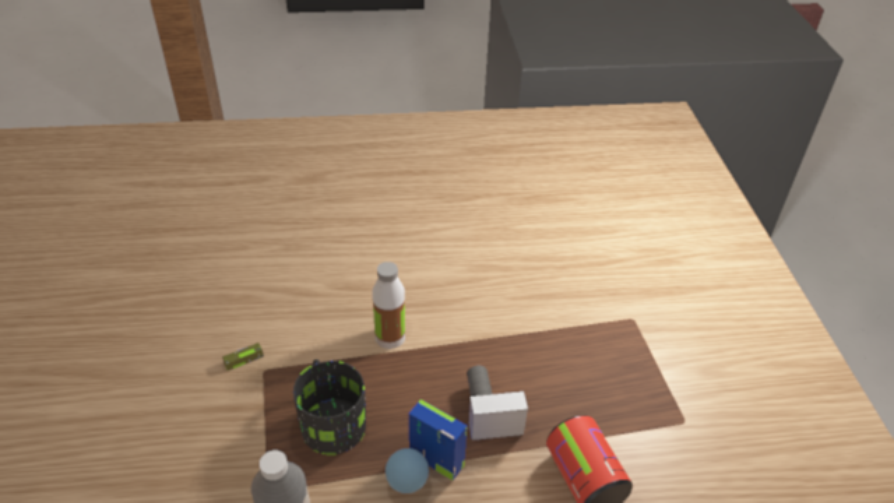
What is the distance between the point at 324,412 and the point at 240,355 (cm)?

16.5 cm

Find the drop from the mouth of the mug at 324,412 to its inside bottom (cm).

8.4 cm

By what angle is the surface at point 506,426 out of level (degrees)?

90 deg

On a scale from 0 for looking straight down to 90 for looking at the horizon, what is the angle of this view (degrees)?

47 deg

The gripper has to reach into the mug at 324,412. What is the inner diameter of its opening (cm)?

9.2 cm

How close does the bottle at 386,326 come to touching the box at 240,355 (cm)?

17.2 cm

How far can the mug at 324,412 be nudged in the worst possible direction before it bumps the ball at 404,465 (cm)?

6.3 cm

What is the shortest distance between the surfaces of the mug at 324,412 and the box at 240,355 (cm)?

10.8 cm

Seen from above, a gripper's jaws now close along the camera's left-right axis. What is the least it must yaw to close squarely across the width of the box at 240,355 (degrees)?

58 deg

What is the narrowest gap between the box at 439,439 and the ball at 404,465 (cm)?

0.8 cm

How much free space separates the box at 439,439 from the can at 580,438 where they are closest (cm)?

11.1 cm

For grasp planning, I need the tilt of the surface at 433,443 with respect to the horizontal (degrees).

90 deg

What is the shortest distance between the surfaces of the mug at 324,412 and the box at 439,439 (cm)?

6.9 cm

